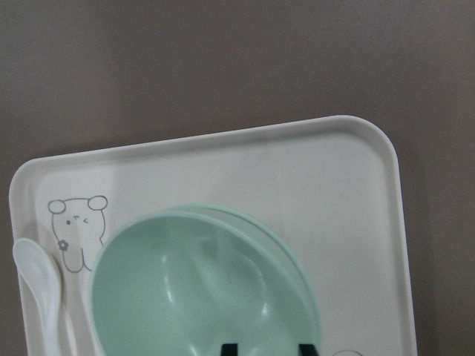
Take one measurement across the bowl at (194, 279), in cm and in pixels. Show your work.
Real span ≈ 14.3 cm
Edge pixels: (90, 280), (307, 280)
Apparent span = 307 - 90 = 217 px
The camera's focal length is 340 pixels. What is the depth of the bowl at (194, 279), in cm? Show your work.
Depth = focal length × real span / apparent span = 340 × 14.3 / 217 = 22.4 cm
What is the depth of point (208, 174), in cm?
25.6
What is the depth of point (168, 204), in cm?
26.6
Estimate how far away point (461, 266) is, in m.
0.215
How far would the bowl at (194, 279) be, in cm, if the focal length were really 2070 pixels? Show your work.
Depth = focal length × real span / apparent span = 2070 × 14.3 / 217 = 136.4 cm
